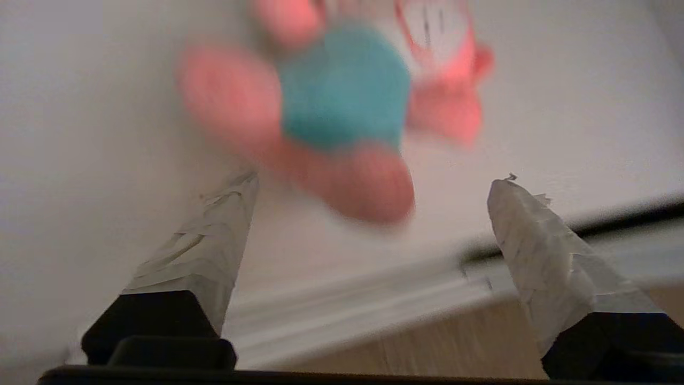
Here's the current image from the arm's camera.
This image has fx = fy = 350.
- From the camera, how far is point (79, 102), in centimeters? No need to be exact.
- 21 cm
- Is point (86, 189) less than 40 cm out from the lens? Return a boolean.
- true
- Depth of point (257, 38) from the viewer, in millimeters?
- 268 mm
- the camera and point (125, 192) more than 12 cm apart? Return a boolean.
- true
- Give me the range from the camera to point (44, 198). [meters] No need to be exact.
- 0.19 m
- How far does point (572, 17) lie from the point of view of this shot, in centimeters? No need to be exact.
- 44 cm
